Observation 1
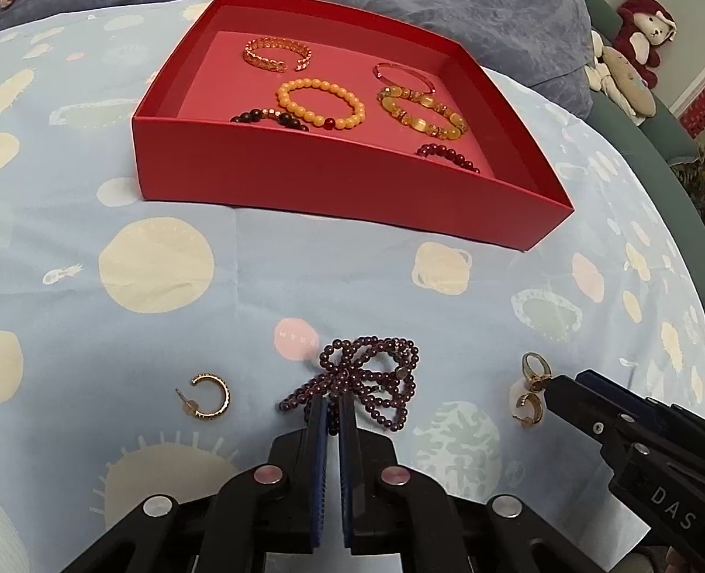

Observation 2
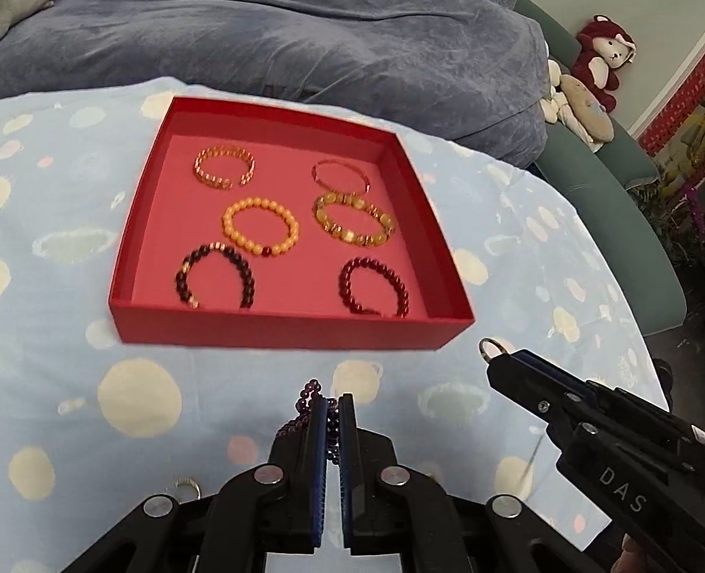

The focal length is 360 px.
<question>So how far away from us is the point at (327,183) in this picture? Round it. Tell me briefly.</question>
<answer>Looks like 36 cm.</answer>
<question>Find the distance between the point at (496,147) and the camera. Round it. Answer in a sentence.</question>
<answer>I'd estimate 108 cm.</answer>
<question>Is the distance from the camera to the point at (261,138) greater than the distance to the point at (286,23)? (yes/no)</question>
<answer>no</answer>
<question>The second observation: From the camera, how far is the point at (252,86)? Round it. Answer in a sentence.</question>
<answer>I'd say 74 cm.</answer>
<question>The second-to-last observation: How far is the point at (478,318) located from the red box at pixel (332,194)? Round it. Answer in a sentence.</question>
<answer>It comes to 10 cm.</answer>
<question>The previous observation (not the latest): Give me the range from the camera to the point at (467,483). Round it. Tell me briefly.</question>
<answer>Looks like 14 cm.</answer>
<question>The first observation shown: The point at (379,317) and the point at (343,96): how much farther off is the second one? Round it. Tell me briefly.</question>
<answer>Just about 8 cm.</answer>
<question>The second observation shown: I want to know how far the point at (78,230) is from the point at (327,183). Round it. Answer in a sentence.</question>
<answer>It comes to 24 cm.</answer>
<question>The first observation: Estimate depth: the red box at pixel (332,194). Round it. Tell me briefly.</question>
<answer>Approximately 17 cm.</answer>
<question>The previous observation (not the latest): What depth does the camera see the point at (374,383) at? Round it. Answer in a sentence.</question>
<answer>It's about 15 cm away.</answer>
